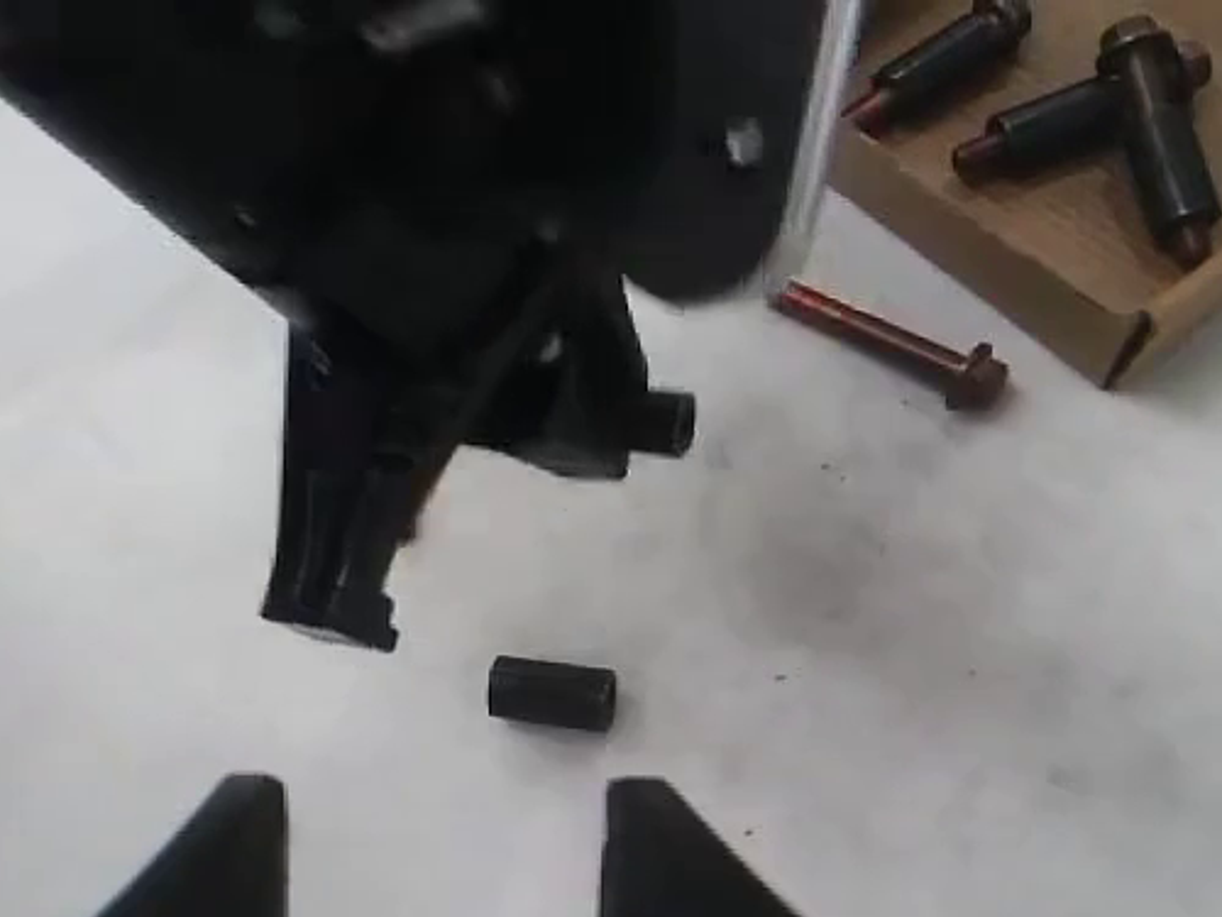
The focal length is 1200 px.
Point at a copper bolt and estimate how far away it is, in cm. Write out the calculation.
Pixel: (973, 380)
Edge pixels: (816, 289), (1000, 394)
Span in pixels = √((1000 - 816)² + (394 - 289)²) = 212 px
Real span ≈ 6.1 cm
Distance from the camera = focal length × real span / span in pixels = 1200 × 6.1 / 212 = 34.5 cm
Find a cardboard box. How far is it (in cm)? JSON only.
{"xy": [1054, 245], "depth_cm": 35.5}
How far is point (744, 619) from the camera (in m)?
0.337
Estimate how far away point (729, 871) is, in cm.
9.7
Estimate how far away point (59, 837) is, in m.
0.363
